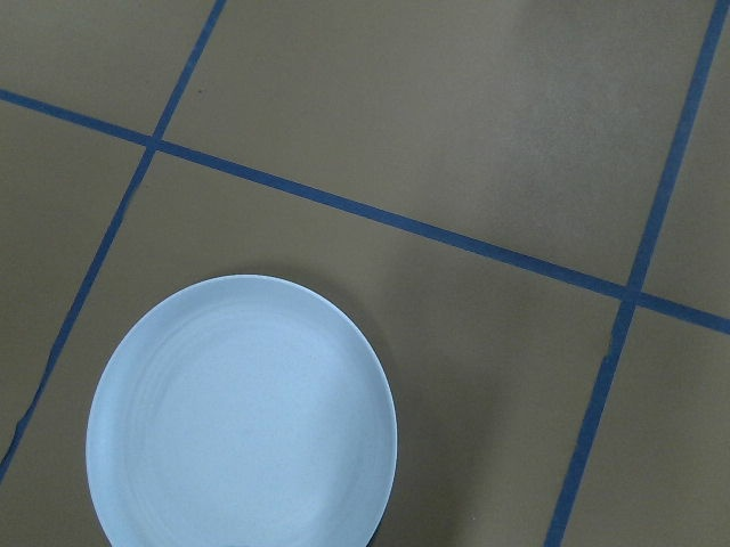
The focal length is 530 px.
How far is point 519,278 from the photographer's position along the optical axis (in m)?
0.385

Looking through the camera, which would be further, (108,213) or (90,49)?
(90,49)

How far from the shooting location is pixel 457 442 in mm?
369

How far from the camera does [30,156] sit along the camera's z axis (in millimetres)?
478

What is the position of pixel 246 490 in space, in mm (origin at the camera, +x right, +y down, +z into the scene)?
(-87, 159, 382)

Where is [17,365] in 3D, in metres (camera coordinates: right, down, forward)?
(-0.289, 0.078, 0.436)

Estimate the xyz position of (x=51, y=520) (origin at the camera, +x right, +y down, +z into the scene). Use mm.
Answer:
(-243, 192, 405)

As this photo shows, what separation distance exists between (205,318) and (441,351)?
0.592 ft

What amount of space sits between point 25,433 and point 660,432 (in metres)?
0.476

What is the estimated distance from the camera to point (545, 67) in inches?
16.33

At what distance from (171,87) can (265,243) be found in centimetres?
17.4

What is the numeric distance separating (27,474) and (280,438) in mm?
210

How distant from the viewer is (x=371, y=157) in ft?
1.388

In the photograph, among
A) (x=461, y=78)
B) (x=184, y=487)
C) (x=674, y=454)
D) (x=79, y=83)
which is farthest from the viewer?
(x=79, y=83)

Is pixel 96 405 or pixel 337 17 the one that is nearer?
pixel 96 405

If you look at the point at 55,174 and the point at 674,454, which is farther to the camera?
the point at 55,174

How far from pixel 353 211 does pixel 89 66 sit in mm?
293

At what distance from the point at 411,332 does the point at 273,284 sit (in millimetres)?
108

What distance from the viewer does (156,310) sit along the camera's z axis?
1.306 ft

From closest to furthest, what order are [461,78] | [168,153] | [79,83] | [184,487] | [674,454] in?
[674,454]
[184,487]
[461,78]
[168,153]
[79,83]

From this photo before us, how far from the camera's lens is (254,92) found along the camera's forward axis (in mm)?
453

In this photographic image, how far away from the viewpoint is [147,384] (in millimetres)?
402

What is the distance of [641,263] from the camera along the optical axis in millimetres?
373
